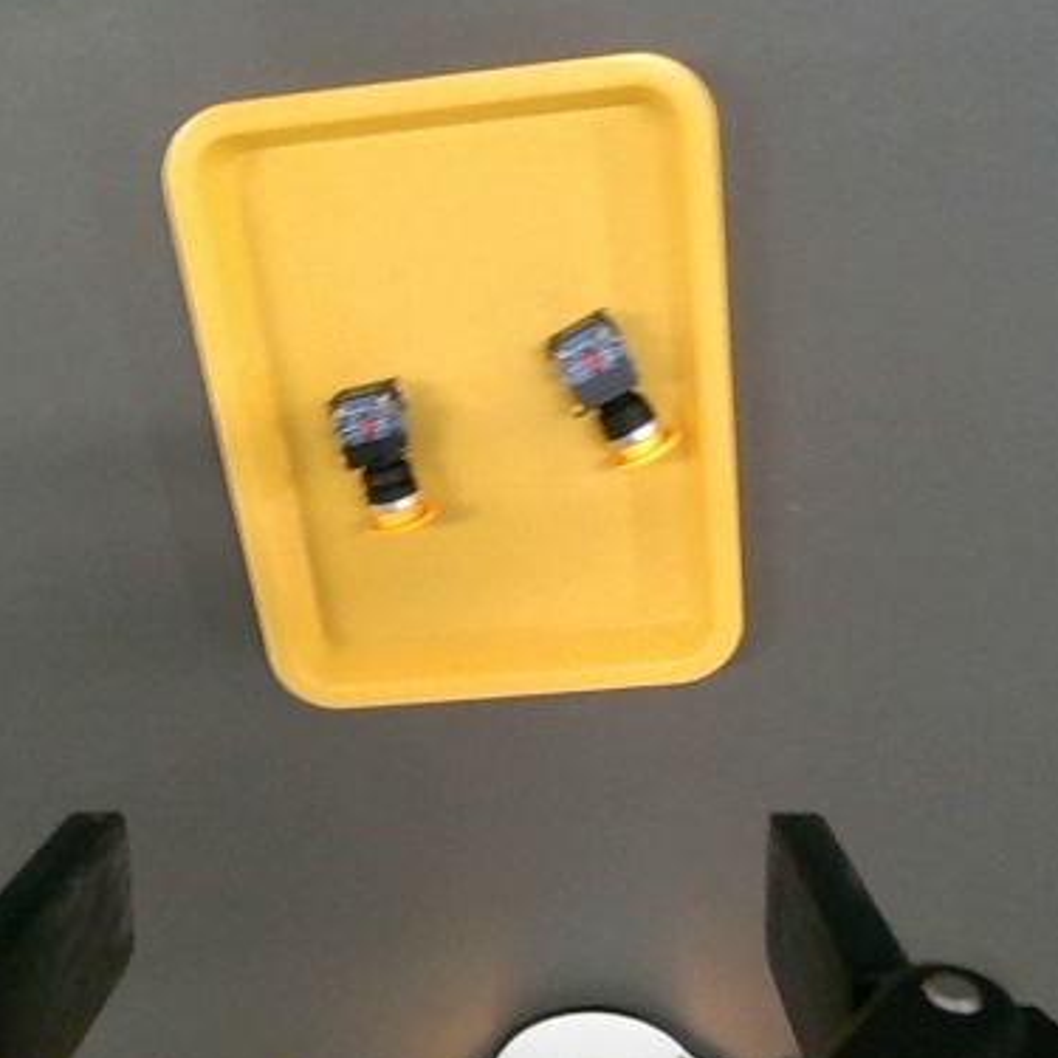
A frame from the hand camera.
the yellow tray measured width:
266 millimetres.
